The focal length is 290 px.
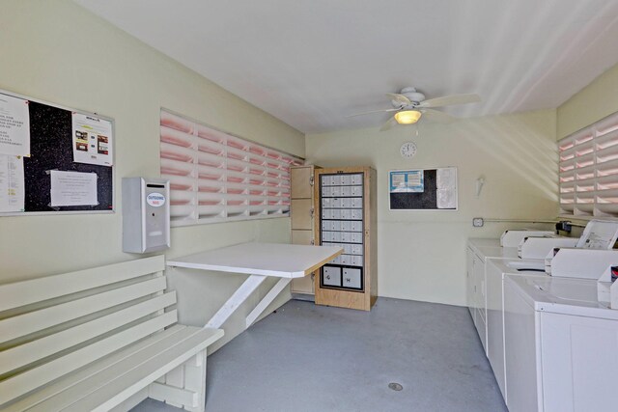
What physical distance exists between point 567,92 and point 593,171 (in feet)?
2.82

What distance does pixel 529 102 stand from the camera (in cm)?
332

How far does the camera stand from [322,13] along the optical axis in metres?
1.79

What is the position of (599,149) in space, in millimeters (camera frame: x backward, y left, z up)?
(-2717, -2685, 527)

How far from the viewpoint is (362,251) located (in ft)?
12.9

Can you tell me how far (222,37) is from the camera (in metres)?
2.04

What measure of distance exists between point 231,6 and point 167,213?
4.57 feet

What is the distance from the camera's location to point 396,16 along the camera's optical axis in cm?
182

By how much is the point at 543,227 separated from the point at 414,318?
195 cm

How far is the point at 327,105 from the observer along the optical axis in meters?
3.42

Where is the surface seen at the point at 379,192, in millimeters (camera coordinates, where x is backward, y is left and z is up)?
(-4332, -1047, 199)

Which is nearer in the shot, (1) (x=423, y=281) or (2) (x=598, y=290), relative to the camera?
(2) (x=598, y=290)

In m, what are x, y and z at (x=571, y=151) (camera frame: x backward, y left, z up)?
(-3.24, -2.89, 0.61)

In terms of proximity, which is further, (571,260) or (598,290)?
(571,260)

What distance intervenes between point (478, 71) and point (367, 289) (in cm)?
267

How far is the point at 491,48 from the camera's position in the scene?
2156mm

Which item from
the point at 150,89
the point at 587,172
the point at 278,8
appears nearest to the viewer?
the point at 278,8

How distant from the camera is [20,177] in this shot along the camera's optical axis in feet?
4.80

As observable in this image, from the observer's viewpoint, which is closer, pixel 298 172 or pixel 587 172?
pixel 587 172

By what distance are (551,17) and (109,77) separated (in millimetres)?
2798

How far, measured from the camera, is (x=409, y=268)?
4172 mm

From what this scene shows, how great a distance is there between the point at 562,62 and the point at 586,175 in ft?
4.13

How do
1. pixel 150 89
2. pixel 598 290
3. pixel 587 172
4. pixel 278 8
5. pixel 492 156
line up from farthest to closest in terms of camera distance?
1. pixel 492 156
2. pixel 587 172
3. pixel 150 89
4. pixel 278 8
5. pixel 598 290
